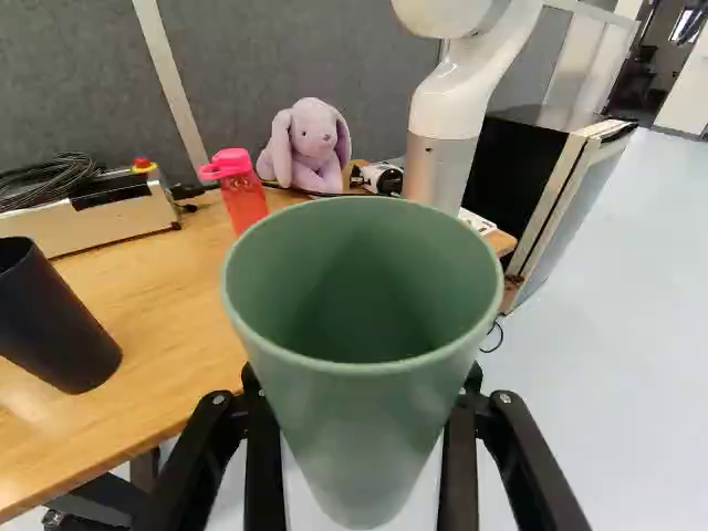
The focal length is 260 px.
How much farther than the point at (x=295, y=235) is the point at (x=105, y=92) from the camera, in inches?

16.1 inches

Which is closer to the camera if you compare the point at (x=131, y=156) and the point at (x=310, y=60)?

the point at (x=131, y=156)

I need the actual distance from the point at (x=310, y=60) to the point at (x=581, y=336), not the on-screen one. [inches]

57.4 inches

